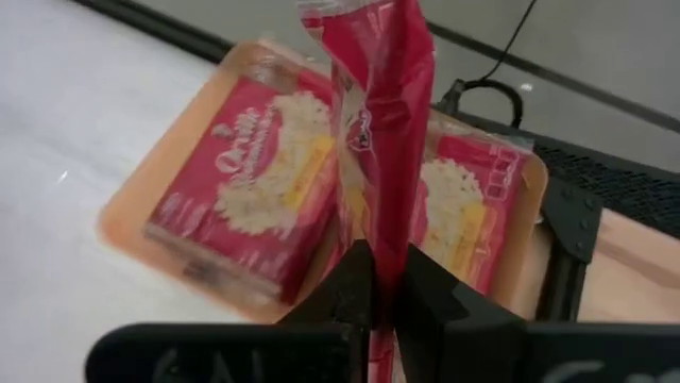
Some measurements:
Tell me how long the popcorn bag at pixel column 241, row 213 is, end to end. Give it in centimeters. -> 16.3
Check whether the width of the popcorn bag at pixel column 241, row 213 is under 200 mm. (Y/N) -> Y
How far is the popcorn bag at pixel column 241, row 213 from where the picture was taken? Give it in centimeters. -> 21.8
